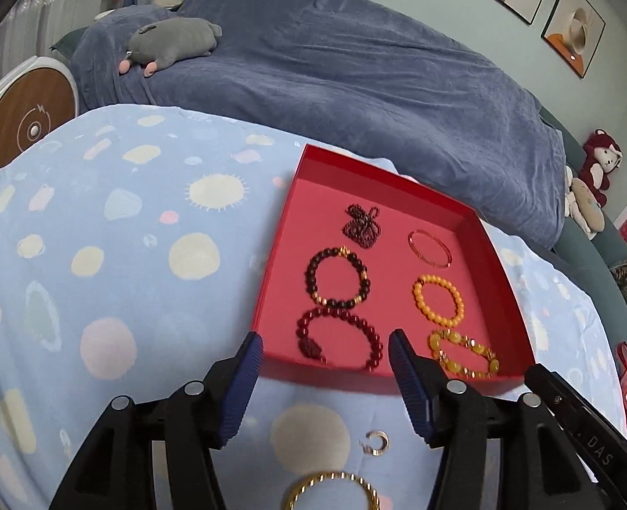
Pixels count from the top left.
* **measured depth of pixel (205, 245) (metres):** 0.220
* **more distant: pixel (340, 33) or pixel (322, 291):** pixel (340, 33)
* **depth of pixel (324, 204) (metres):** 0.301
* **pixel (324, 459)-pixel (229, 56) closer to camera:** pixel (324, 459)
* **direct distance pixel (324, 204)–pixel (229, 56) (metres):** 1.130
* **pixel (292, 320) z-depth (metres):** 0.196
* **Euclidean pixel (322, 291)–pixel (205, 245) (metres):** 0.107
